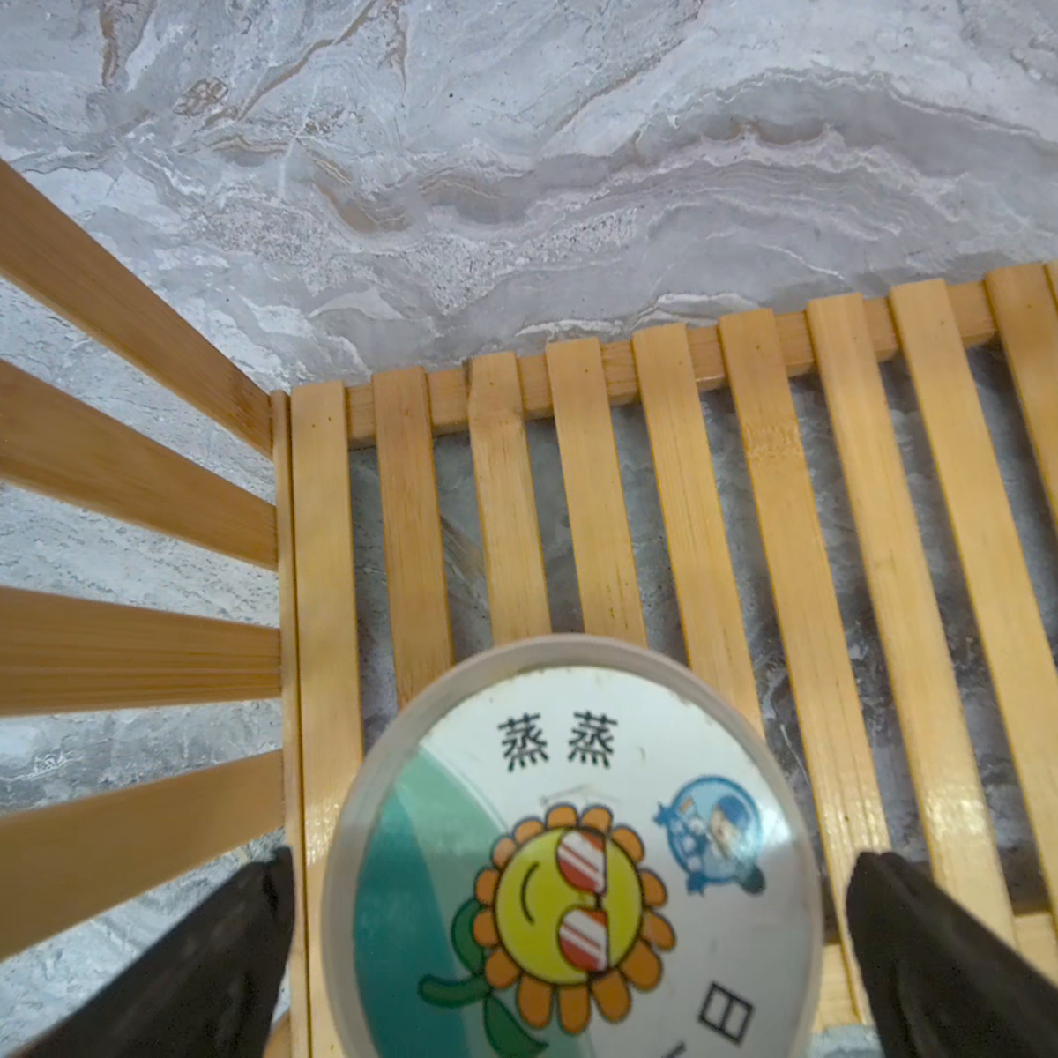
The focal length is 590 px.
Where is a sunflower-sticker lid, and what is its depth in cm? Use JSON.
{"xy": [570, 897], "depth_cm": 9.6}
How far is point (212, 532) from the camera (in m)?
0.170
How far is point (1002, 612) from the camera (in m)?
0.181
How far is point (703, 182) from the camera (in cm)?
23.9
